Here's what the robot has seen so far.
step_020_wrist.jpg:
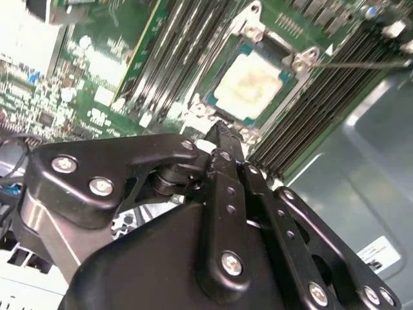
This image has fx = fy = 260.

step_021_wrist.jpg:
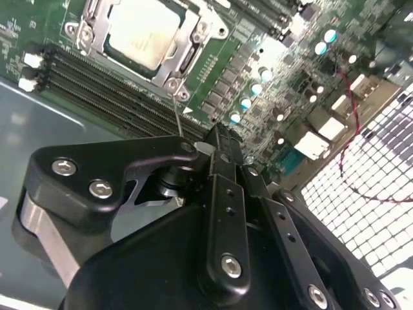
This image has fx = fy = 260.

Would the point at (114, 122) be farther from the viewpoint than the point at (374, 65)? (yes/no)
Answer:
yes
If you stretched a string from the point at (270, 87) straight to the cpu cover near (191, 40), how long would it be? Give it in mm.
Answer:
about 70 millimeters
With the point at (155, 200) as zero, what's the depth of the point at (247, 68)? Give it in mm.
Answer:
about 90 millimeters
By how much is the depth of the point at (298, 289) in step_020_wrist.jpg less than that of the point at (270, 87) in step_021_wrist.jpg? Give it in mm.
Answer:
137 millimeters
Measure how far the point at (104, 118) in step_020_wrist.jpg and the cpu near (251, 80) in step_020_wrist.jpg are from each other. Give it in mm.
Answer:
about 127 millimeters
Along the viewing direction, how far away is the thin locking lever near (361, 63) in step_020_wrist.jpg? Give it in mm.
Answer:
about 195 millimeters
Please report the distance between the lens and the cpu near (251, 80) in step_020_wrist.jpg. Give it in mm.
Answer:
about 195 millimeters
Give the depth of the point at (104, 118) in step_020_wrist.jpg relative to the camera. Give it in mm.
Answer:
about 219 millimeters
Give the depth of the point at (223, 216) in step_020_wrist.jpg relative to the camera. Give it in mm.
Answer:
about 77 millimeters
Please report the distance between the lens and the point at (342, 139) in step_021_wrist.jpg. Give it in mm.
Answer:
about 191 millimeters
